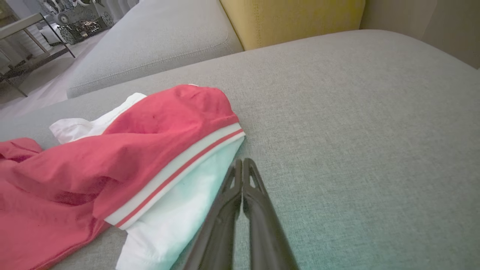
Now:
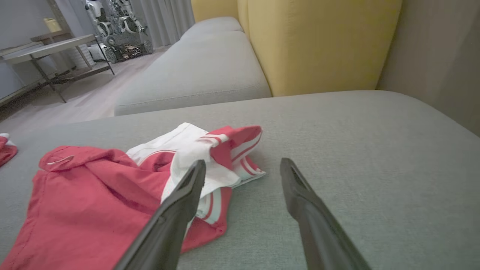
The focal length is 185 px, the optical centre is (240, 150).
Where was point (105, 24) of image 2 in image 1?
[54, 0]
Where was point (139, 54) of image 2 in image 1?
[99, 30]
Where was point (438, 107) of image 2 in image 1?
[428, 43]
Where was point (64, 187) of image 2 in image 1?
out of view
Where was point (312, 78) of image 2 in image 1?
[286, 24]
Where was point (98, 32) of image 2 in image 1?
[47, 10]
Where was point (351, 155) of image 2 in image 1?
[333, 106]
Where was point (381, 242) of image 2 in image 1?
[375, 209]
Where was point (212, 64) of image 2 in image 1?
[171, 24]
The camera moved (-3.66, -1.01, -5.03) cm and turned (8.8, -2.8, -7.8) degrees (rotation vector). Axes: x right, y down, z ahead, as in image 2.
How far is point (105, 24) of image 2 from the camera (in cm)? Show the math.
In image 1: (54, 0)
Lens distortion: too large to triangulate
Depth ≈ 283.4 cm
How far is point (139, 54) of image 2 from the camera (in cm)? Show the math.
In image 1: (99, 30)
Lens distortion: too large to triangulate
Depth ≈ 287.8 cm
